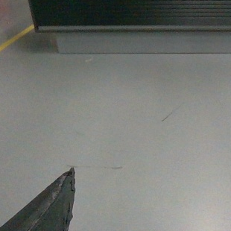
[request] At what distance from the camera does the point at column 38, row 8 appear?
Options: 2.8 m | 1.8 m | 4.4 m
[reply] 1.8 m
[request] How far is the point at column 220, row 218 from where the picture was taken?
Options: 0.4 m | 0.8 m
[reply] 0.8 m
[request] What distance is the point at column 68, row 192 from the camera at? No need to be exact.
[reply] 0.1 m
